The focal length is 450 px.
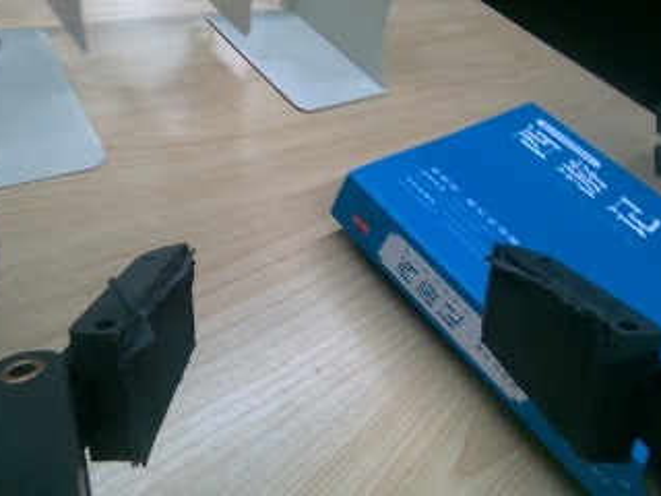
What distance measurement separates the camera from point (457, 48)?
1.474ft

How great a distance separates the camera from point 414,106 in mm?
356

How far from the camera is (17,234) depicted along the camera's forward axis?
0.19 metres

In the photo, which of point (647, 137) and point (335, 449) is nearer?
point (335, 449)

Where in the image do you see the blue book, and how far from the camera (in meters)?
[567, 207], 0.246 meters

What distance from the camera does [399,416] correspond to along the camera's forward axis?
192mm

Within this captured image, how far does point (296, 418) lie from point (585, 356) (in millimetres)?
128

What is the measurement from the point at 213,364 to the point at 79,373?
0.12 meters

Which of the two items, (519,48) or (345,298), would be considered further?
(519,48)

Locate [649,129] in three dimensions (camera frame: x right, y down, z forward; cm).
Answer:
(30.6, -11.5, 45.8)

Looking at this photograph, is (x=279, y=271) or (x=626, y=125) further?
(x=626, y=125)

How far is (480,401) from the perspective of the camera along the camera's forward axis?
209mm

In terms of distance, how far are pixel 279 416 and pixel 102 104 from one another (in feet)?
0.68

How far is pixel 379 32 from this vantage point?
0.34 m

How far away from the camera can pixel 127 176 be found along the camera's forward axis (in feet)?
0.75

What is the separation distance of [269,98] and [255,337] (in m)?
0.18

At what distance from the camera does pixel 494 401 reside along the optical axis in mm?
212

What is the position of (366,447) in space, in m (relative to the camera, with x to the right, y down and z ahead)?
(0.014, 0.079, 0.180)
